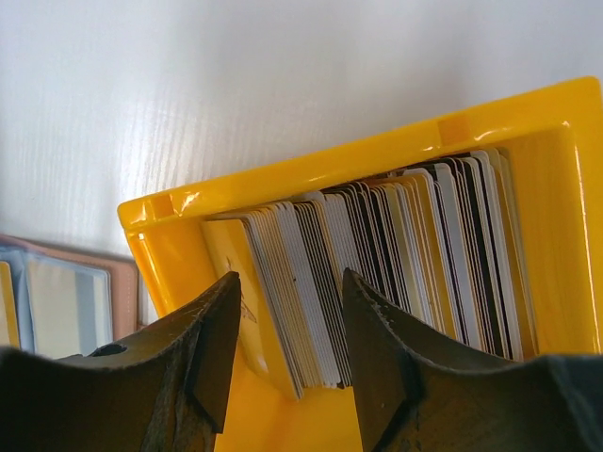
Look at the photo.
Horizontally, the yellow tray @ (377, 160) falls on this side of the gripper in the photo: right
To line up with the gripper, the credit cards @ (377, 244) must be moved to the left in this image.
